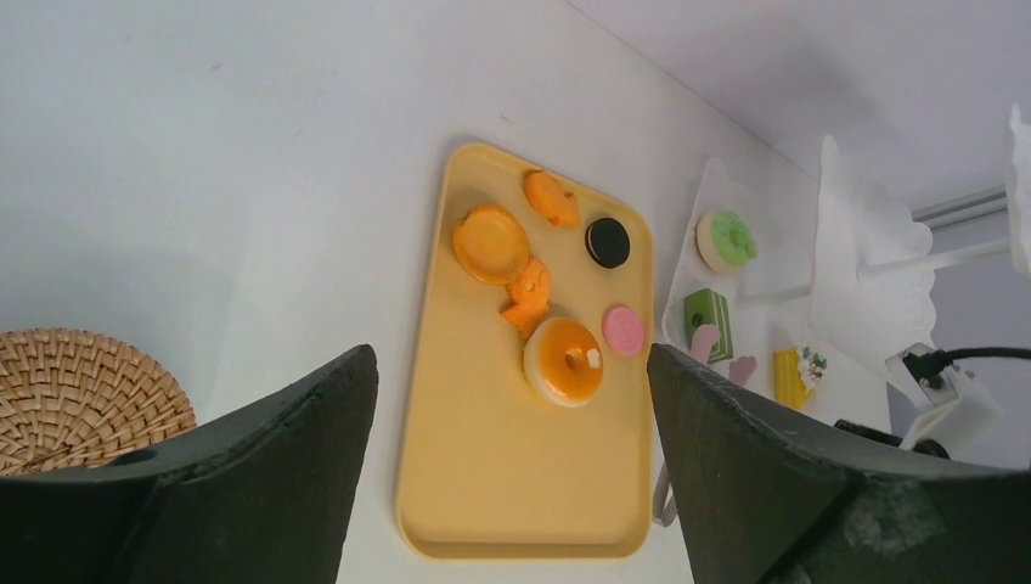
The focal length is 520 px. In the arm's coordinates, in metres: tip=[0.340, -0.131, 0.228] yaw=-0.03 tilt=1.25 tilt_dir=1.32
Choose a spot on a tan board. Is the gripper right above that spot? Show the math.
Tan board: pixel (524, 481)
Where the gripper would land: (324, 412)
Gap right in the picture: about 0.147 m
Gap up in the picture: about -0.045 m
Picture right, in the arm's axes = (cos(yaw), sin(yaw)) = (cos(-0.03), sin(-0.03)) = (1.000, -0.030)
Picture up, in the arm's axes = (-sin(yaw), cos(yaw)) = (0.030, 1.000)
Move = gap right * picture right + gap up * picture up = 0.147 * (1.000, -0.030) + (-0.045) * (0.030, 1.000) = (0.146, -0.049) m
New position = tip + move = (0.340, -0.131) + (0.146, -0.049) = (0.486, -0.180) m
Length of the move = sqrt(0.146^2 + (-0.049)^2) = 0.154 m
Lined up (within 0.02 m)? 0.154 >= 0.02, so no
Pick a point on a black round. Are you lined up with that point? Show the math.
Black round: pixel (607, 236)
Where the gripper would land: (324, 412)
Gap right in the picture: about 0.232 m
Gap up in the picture: about 0.166 m
Picture right, in the arm's axes = (cos(yaw), sin(yaw)) = (cos(-0.03), sin(-0.03)) = (1.000, -0.030)
Picture up, in the arm's axes = (-sin(yaw), cos(yaw)) = (0.030, 1.000)
Move = gap right * picture right + gap up * picture up = 0.232 * (1.000, -0.030) + 0.166 * (0.030, 1.000) = (0.237, 0.159) m
New position = tip + move = (0.340, -0.131) + (0.237, 0.159) = (0.577, 0.028) m
Length of the move = sqrt(0.237^2 + 0.159^2) = 0.285 m
Lined up (within 0.02 m)? 0.285 >= 0.02, so no
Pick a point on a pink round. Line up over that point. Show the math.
Pink round: pixel (620, 321)
Where the gripper would land: (324, 412)
Gap right in the picture: about 0.248 m
Gap up in the picture: about 0.088 m
Picture right, in the arm's axes = (cos(yaw), sin(yaw)) = (cos(-0.03), sin(-0.03)) = (1.000, -0.030)
Picture up, in the arm's axes = (-sin(yaw), cos(yaw)) = (0.030, 1.000)
Move = gap right * picture right + gap up * picture up = 0.248 * (1.000, -0.030) + 0.088 * (0.030, 1.000) = (0.251, 0.081) m
New position = tip + move = (0.340, -0.131) + (0.251, 0.081) = (0.591, -0.050) m
Length of the move = sqrt(0.251^2 + 0.081^2) = 0.264 m
Already lined up (within 0.02 m)? 0.264 >= 0.02, so no
